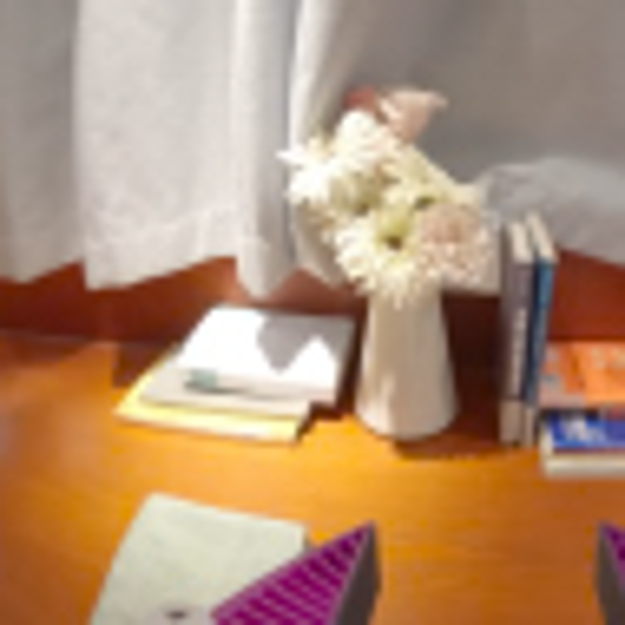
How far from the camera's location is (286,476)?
0.65m

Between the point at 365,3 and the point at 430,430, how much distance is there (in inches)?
19.86

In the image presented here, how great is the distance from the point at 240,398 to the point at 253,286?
6.23 inches

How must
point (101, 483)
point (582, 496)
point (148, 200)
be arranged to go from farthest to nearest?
point (148, 200) → point (101, 483) → point (582, 496)

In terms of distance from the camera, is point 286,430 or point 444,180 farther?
point 286,430

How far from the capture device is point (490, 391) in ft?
2.50

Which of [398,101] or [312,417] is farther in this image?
[312,417]

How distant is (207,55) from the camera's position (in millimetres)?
713

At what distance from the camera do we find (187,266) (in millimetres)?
898

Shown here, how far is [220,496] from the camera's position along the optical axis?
63.4 cm

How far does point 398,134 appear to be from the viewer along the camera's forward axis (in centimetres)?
58.1

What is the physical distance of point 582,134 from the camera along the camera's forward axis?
662 millimetres

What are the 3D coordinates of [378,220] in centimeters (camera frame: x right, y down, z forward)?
(6.3, -9.1, 56.5)

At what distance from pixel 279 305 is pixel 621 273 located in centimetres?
50.1

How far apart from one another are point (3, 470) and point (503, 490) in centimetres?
66.2

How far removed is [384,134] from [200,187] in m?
0.32

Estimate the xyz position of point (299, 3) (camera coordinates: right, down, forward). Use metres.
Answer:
(-0.034, -0.334, 0.571)

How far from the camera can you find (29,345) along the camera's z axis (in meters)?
1.02

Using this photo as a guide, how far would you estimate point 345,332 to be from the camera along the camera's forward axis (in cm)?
80.6

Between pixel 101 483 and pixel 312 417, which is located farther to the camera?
pixel 312 417

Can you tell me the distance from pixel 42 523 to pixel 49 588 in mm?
106

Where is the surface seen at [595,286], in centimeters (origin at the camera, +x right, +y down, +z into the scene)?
(38.7, -3.7, 72.7)

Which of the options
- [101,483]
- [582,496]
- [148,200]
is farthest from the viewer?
[148,200]
